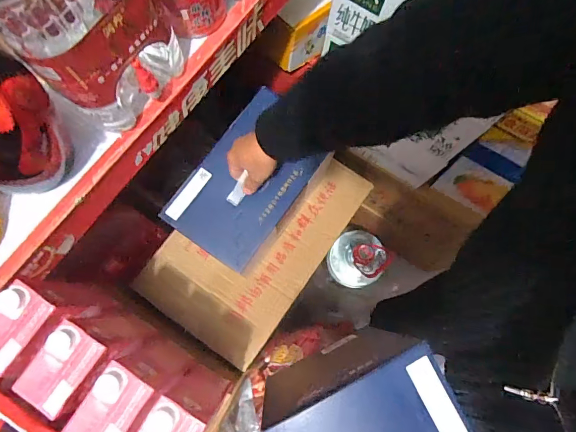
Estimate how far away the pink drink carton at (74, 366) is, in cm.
50.7
